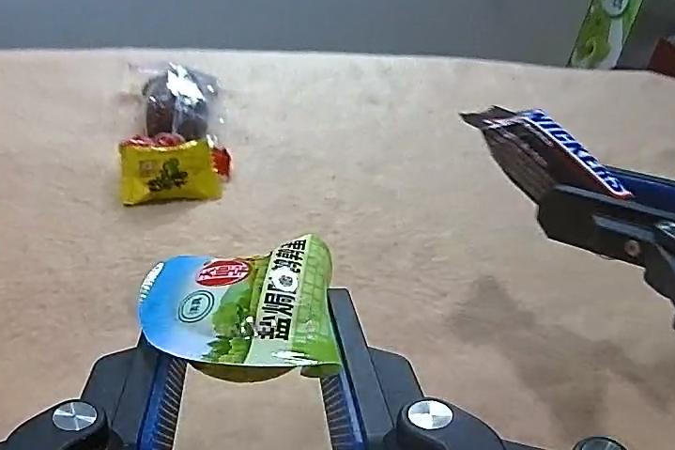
Q: vertically in the picture, does the yellow packet seen at column 181, row 171 go down or up to reach the dark snack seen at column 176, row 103? Return JSON.
A: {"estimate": "up"}
Q: In camera depth, does carrying the dark snack to the green packet seen at column 244, row 315 take it farther from the lens or closer to the lens? Return JSON.
A: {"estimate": "closer"}
Q: Would a 6.6 cm gap between the fingers be wide enough for the green packet seen at column 244, row 315? Return JSON.
A: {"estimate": true}
Q: If the dark snack were slid to the green packet seen at column 244, row 315, which way would it move in the image, down or up? Return JSON.
A: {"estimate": "down"}
Q: When the yellow packet seen at column 181, row 171 is moved over to the green packet seen at column 244, row 315, does it end up farther from the camera or closer to it? Return JSON.
A: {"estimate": "closer"}
